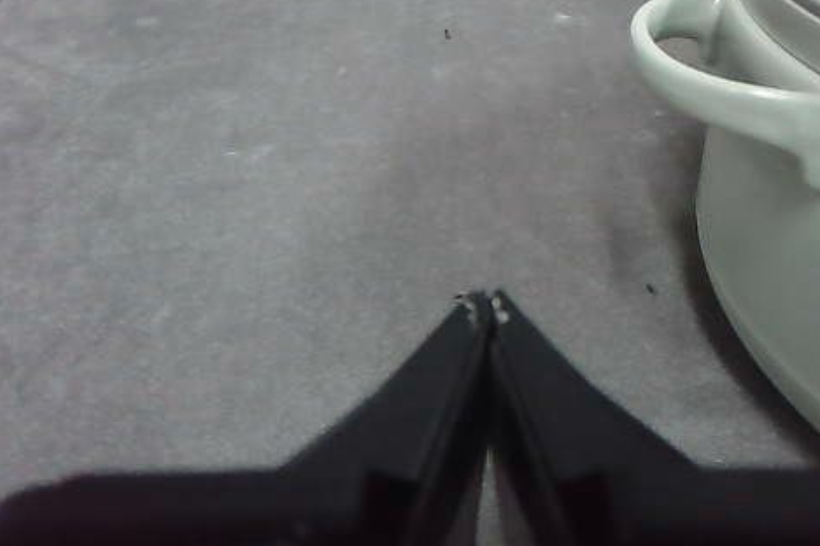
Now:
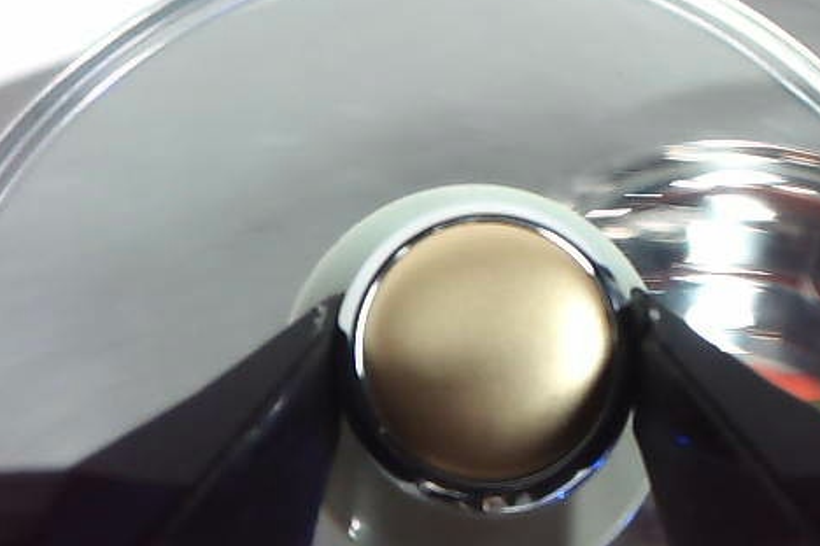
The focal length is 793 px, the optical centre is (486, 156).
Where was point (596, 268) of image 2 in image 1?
moved
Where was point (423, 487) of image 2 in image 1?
moved
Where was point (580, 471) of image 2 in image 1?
moved
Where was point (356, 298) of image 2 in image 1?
moved
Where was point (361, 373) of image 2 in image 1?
moved
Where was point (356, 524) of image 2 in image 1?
moved
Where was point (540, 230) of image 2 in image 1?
moved
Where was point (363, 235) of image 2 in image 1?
moved
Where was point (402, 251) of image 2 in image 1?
moved
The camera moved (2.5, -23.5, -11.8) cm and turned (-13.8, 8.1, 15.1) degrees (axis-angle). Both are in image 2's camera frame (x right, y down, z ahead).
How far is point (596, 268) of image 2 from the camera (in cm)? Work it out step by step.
Match in image 1: it moved, so can't triangulate
Depth by eye ~ 11.7 cm
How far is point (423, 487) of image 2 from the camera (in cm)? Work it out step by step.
Match in image 1: it moved, so can't triangulate
Depth by eye ~ 10.5 cm
